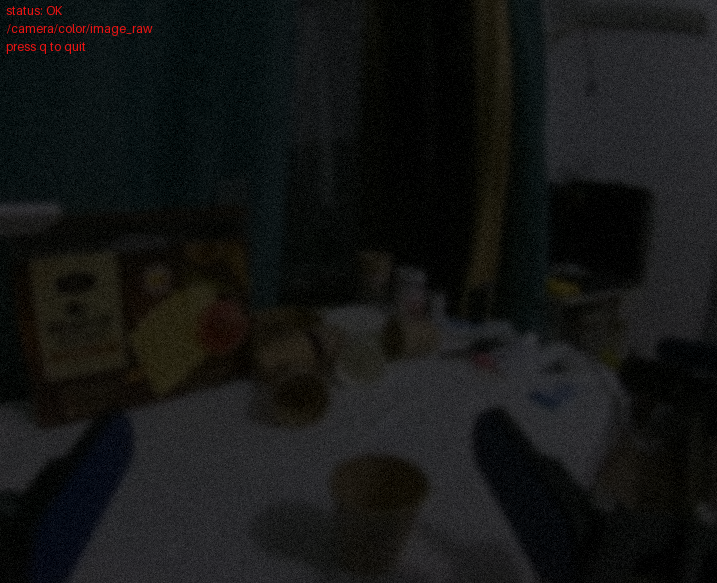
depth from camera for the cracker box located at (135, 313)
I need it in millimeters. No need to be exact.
475mm
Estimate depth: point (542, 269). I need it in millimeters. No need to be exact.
1266mm
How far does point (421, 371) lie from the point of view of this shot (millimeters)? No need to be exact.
685mm
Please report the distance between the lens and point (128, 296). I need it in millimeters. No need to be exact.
464mm
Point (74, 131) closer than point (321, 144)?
yes
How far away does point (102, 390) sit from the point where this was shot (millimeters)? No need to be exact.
454mm
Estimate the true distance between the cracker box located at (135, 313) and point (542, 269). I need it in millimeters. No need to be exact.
1183mm
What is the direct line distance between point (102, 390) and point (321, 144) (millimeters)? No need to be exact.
1342mm
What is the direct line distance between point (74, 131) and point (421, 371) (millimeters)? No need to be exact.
647mm
